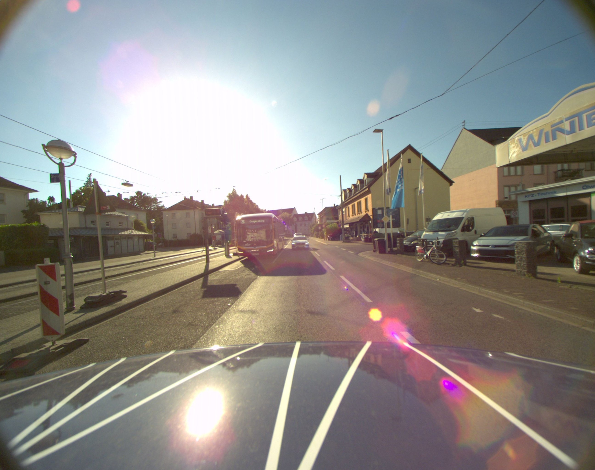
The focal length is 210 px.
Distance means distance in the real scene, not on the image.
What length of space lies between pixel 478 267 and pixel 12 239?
112 feet

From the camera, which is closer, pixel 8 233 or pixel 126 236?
pixel 8 233

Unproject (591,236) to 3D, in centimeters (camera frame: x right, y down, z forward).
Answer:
(995, -4, 710)

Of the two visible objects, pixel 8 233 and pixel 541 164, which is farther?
pixel 8 233

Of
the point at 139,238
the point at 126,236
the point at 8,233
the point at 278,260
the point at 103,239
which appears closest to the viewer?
the point at 278,260

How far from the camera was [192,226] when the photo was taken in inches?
2317

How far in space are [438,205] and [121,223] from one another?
47.8 meters

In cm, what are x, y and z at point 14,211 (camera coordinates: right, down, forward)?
(-4096, -380, 3014)

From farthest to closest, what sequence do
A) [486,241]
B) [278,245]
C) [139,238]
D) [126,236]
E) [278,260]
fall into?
[139,238]
[126,236]
[278,245]
[278,260]
[486,241]

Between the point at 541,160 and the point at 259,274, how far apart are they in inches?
452

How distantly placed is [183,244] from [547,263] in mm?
54705

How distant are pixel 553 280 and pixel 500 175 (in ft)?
107

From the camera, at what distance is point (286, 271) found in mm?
9786

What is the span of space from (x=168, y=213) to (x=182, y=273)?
192ft

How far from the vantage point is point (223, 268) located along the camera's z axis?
11451 mm

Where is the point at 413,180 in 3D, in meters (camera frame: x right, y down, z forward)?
(15.88, -7.95, 28.96)

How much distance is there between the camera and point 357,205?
1396 inches

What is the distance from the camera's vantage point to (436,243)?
29.8 feet

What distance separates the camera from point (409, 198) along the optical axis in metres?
29.0

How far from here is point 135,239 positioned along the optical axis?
29.7m

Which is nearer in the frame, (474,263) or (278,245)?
(474,263)

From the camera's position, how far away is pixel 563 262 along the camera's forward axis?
24.1 feet

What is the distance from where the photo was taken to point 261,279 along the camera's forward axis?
8.21 metres
